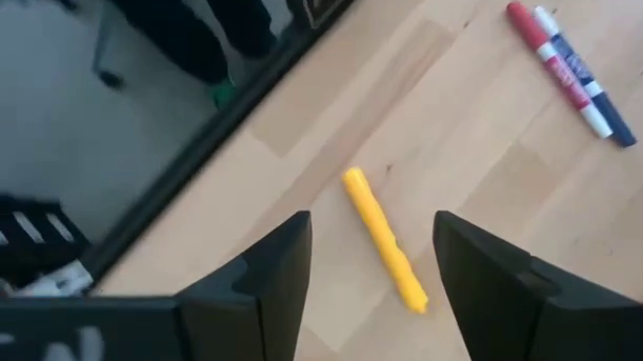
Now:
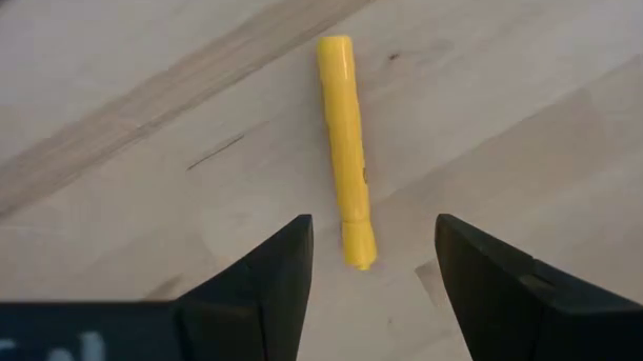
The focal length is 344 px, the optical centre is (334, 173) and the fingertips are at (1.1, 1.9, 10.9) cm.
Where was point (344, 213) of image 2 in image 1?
[394, 274]
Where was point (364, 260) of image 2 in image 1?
[419, 303]
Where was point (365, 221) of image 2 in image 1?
[410, 275]
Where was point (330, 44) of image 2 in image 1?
[348, 174]
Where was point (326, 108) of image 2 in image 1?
[359, 211]
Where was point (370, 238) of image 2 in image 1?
[418, 286]
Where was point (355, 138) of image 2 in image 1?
[382, 223]
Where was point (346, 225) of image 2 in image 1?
[398, 282]
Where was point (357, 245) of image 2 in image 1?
[410, 293]
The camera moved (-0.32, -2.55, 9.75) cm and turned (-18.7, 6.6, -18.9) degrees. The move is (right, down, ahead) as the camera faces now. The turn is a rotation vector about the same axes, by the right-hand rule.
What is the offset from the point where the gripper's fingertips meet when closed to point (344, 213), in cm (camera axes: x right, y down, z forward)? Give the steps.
Match in image 1: (394, 274)
Lens distortion: small
Without the rotation = (394, 274) rotated by (18.7, -6.6, 18.9) degrees = (336, 167)
Shift in y = 167 - 213 = -46 px
Pixels from centre = 167 - 173 = -6 px
Depth = (focal length · move down - pixels from centre · move ahead) / shift = (344 · (-2.55) - (-6) · 9.75) / (-46) = (-877.2 - (-58.5)) / (-46) = -818.7 / (-46) = 17.8 cm
Right of the camera = (x - centre x) · depth / focal length = (344 - 334) · 17.8 / 344 = 0.5 cm
Down from the camera = (y - centre y) · depth / focal length = (213 - 173) · 17.8 / 344 = 2.1 cm
From the fingertips = (right, down, depth) - fingertips = (0.5, 2.1, 17.8) - (1.1, 1.9, 10.9) = (-0.6, 0.2, 6.9) cm
Would closing now pinch that exact spot? no
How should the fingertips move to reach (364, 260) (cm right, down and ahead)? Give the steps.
Match in image 1: (419, 303)
Lens distortion: small
Without the rotation = (419, 303) rotated by (18.7, -6.6, 18.9) degrees = (349, 198)
Shift in y = 198 - 260 = -62 px
Pixels from centre = 198 - 173 = 25 px
Depth = (focal length · move down - pixels from centre · move ahead) / shift = (344 · (-2.55) - 25 · 9.75) / (-62) = (-877.2 - 243.75) / (-62) = -1120.95 / (-62) = 18.1 cm
Right of the camera = (x - centre x) · depth / focal length = (364 - 334) · 18.1 / 344 = 1.6 cm
Down from the camera = (y - centre y) · depth / focal length = (260 - 173) · 18.1 / 344 = 4.6 cm
From the fingertips = (right, down, depth) - fingertips = (1.6, 4.6, 18.1) - (1.1, 1.9, 10.9) = (0.5, 2.7, 7.2) cm
Would closing now pinch that exact spot? no
